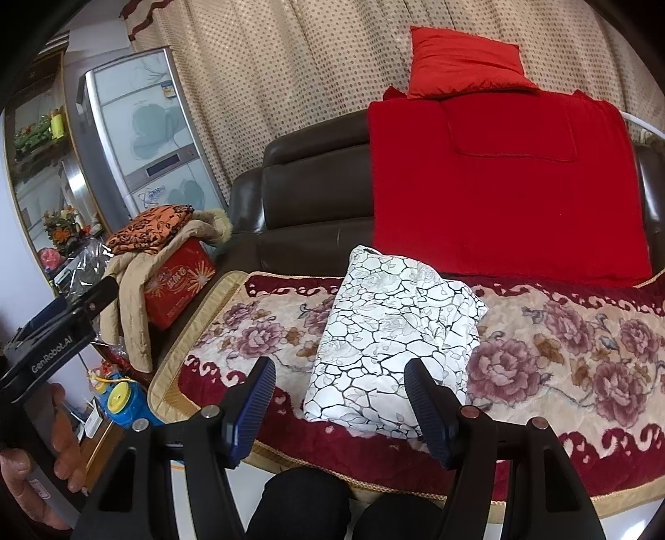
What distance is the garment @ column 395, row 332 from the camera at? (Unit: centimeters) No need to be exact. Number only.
37
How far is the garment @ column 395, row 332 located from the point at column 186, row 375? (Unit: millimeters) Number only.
547
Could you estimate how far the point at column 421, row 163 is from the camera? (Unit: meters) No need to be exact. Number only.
0.59
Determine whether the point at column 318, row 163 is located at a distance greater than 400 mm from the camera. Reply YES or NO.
YES.
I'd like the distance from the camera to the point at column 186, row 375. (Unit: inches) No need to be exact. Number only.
22
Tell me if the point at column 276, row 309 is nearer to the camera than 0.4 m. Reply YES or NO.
NO.
